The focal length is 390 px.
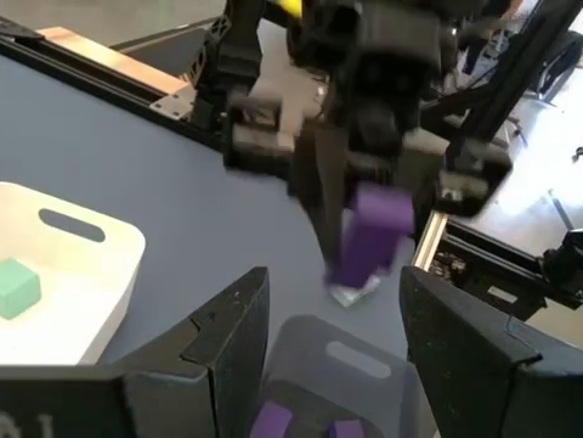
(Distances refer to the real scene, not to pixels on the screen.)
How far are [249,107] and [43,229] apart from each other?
212mm

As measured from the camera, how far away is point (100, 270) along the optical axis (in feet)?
1.134

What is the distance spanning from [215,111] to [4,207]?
0.333m

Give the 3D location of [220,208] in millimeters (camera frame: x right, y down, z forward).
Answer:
(-90, -13, 502)

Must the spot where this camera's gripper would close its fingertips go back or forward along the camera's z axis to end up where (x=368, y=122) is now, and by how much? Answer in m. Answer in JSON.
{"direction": "forward", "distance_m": 0.126}

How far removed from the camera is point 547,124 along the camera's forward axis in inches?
170.04

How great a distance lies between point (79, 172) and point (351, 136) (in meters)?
0.372

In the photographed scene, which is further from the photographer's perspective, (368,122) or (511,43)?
(511,43)

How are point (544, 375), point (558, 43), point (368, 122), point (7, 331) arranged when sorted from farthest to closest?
point (558, 43) > point (7, 331) > point (368, 122) > point (544, 375)

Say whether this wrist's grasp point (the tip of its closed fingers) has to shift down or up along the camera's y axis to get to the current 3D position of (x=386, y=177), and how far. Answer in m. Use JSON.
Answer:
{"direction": "up", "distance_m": 0.045}

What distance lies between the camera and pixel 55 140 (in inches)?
19.62

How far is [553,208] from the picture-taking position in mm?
3170

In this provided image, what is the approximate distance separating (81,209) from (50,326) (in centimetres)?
9.6

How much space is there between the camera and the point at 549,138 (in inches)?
168.93

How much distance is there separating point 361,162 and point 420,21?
0.269 feet

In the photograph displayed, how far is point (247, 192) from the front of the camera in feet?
1.787

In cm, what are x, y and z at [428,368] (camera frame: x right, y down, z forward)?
(3.1, 3.3, 8.7)

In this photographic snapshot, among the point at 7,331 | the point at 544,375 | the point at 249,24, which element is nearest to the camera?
the point at 544,375

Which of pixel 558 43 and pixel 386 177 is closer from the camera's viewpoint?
pixel 386 177

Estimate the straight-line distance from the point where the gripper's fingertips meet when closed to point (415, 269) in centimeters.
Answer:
2.3

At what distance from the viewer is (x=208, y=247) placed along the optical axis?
1.458 ft

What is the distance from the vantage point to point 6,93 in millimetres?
539

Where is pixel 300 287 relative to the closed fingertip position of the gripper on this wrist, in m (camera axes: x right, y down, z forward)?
(-0.002, 0.057, 0.333)

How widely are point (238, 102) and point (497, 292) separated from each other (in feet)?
1.728

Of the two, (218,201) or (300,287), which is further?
(218,201)

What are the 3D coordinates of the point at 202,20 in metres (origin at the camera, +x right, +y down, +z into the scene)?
(-0.879, -1.955, 3.888)

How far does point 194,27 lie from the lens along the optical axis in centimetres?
370.3
